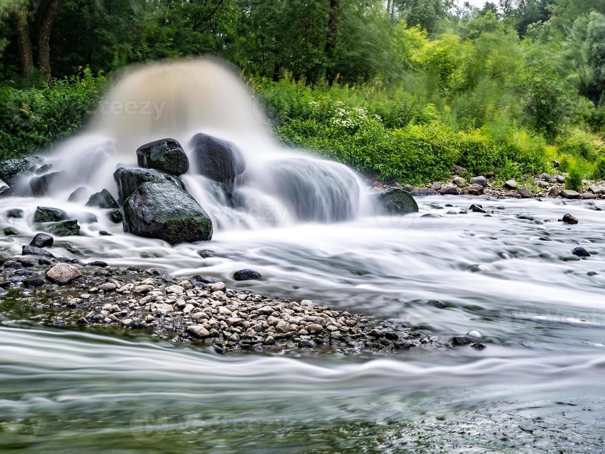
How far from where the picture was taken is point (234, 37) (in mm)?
21803

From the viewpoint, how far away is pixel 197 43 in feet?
71.0

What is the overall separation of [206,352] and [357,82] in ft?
59.3

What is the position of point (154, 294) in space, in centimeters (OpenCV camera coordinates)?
(-126, 58, 475)

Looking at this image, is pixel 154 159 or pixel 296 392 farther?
pixel 154 159

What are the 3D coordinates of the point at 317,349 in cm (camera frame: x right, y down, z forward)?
(10, 87, 393)

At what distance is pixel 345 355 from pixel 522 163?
1431cm

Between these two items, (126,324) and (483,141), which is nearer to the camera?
(126,324)

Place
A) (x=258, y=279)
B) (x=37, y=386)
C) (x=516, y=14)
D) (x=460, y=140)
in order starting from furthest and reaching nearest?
(x=516, y=14) > (x=460, y=140) > (x=258, y=279) > (x=37, y=386)

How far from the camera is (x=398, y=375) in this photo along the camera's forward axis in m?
3.49

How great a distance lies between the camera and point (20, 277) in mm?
5103

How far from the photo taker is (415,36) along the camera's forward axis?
2857 cm

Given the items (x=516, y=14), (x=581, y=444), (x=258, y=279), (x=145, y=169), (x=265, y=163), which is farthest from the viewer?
(x=516, y=14)

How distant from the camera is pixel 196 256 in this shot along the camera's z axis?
648 cm

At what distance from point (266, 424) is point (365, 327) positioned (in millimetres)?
1782

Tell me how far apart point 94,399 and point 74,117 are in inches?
521

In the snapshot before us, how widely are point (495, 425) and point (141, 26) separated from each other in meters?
20.1

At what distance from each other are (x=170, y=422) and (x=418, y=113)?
1616cm

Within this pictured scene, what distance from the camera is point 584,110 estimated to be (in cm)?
3178

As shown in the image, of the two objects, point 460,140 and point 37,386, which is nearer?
point 37,386

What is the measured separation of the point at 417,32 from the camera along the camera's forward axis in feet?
95.8

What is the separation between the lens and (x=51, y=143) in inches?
565

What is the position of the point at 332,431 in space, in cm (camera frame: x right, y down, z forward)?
(14, 96, 261)
